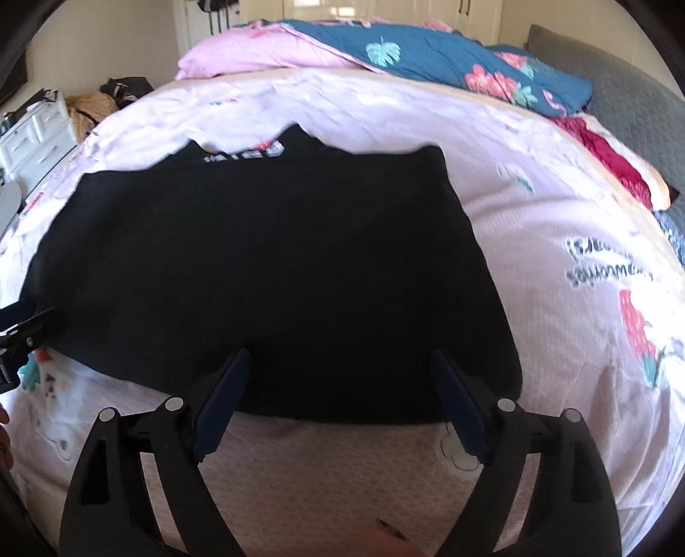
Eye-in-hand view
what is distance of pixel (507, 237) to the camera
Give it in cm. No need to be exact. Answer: 19 centimeters
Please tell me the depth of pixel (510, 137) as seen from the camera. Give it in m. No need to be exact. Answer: 0.33 meters
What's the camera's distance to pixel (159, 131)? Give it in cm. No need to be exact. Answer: 32 centimeters
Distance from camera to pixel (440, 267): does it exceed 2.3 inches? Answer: yes
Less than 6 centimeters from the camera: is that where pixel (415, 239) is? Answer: no
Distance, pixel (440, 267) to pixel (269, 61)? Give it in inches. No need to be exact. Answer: 41 inches
